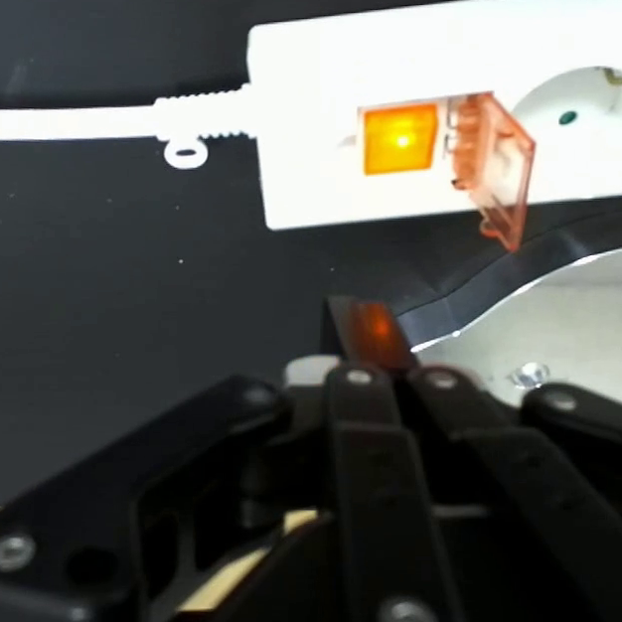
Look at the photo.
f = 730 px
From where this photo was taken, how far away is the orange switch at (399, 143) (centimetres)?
20.2

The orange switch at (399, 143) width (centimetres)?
2.0

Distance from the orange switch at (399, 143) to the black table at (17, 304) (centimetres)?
16.7

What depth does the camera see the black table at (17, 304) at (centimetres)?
29.2

